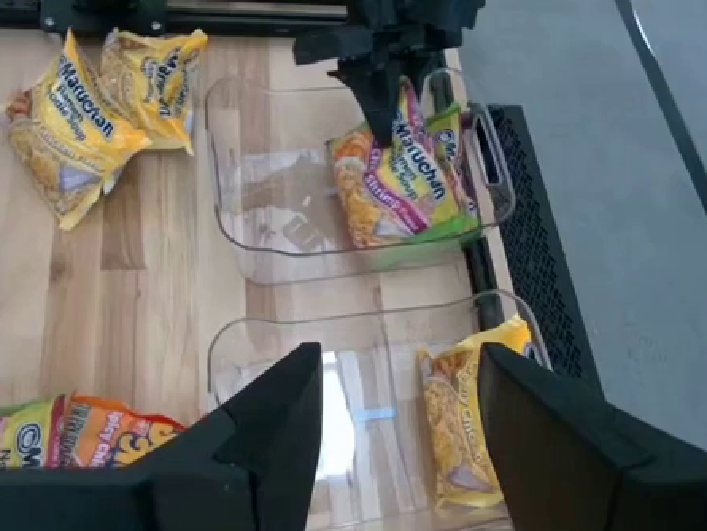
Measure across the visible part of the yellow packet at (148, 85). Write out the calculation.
True span: about 8.3 cm
Edge pixels: (103, 80), (191, 91)
Span in the image = sqrt((191 - 103)^2 + (91 - 80)^2) = 89 px
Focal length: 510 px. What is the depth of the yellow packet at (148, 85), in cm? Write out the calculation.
Depth = focal length * true span / span in the image = 510 * 8.3 / 89 = 47.6 cm
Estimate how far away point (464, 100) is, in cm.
59.6
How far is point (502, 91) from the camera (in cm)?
168.1
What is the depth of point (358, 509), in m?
0.437
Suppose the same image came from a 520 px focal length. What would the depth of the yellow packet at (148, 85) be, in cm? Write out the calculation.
Depth = focal length * true span / span in the image = 520 * 8.3 / 89 = 48.5 cm
